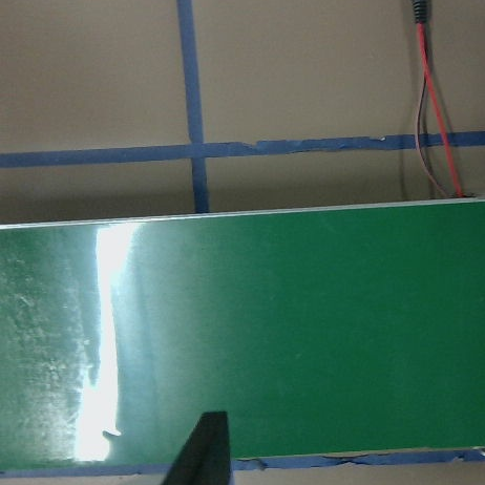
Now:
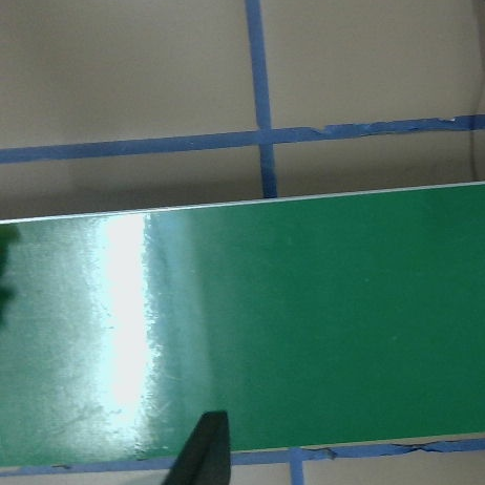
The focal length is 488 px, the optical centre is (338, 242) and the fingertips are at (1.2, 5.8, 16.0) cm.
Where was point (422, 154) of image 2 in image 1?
[352, 172]
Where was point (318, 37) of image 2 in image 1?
[251, 52]
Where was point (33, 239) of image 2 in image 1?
out of view
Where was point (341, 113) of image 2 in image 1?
[273, 129]
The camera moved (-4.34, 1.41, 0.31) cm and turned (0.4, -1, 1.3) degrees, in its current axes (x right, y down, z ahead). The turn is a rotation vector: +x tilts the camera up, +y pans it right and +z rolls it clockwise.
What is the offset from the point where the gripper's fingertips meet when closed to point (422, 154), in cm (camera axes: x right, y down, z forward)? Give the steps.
Same point in image 1: (352, 172)
Lens distortion: small
With the camera's turn undone = (352, 172) rotated by (-0.4, 1, -1.3) degrees = (359, 175)
Parallax in x = 359 − 422 = -63 px
Pixels from centre = 359 − 338 = 21 px
Depth = (focal length × move right − pixels from centre × move ahead) ÷ parallax = (488 × (-4.34) − 21 × 0.31) ÷ (-63) = (-2117.92 − 6.51) ÷ (-63) = -2124.43 ÷ (-63) = 33.7 cm
Right of the camera = (x − centre x) × depth ÷ focal length = (422 − 338) × 33.7 ÷ 488 = 5.8 cm
Down from the camera = (y − centre y) × depth ÷ focal length = (154 − 242) × 33.7 ÷ 488 = -6.1 cm
From the fingertips = (right, down, depth) − fingertips = (5.8, -6.1, 33.7) − (1.2, 5.8, 16.0) = (4.6, -11.9, 17.7) cm
Between the fingers? no
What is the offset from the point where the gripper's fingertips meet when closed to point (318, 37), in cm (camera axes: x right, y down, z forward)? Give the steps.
Same point in image 1: (251, 52)
Lens distortion: small
With the camera's turn undone = (251, 52) rotated by (-0.4, 1, -1.3) degrees = (256, 58)
Parallax in x = 256 − 318 = -62 px
Pixels from centre = 256 − 338 = -82 px
Depth = (focal length × move right − pixels from centre × move ahead) ÷ parallax = (488 × (-4.34) − (-82) × 0.31) ÷ (-62) = (-2117.92 − (-25.42)) ÷ (-62) = -2092.5 ÷ (-62) = 33.8 cm
Right of the camera = (x − centre x) × depth ÷ focal length = (318 − 338) × 33.8 ÷ 488 = -1.4 cm
Down from the camera = (y − centre y) × depth ÷ focal length = (37 − 242) × 33.8 ÷ 488 = -14.2 cm
From the fingertips = (right, down, depth) − fingertips = (-1.4, -14.2, 33.8) − (1.2, 5.8, 16.0) = (-2.6, -20.0, 17.8) cm
Between the fingers? no
